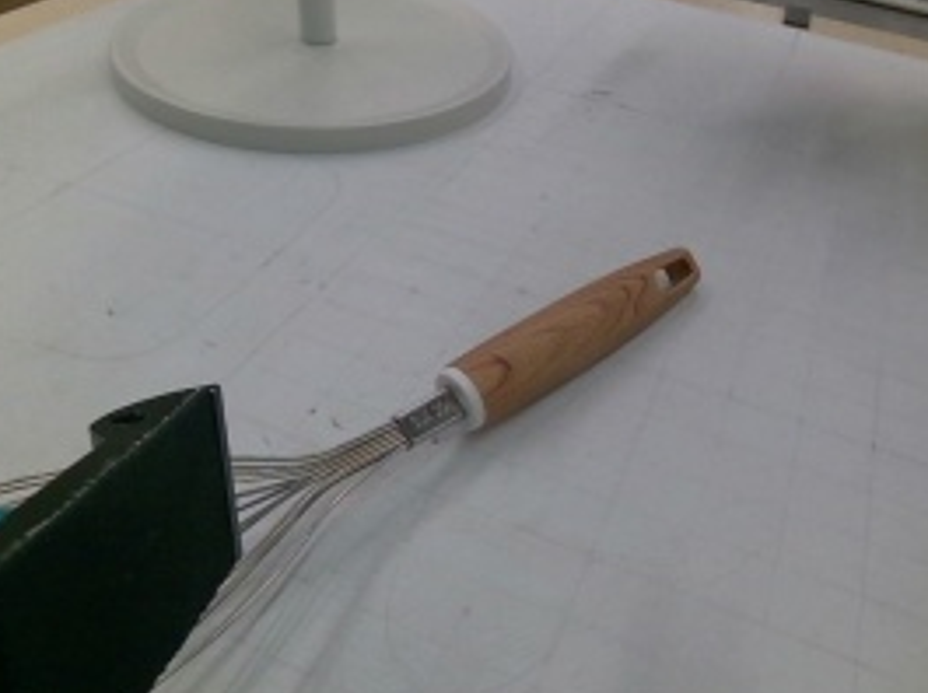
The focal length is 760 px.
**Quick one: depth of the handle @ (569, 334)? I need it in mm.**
244mm.

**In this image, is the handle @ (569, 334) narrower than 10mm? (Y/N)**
N.

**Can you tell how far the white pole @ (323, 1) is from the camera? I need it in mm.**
395mm.

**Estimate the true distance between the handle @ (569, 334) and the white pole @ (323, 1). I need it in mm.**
264mm.

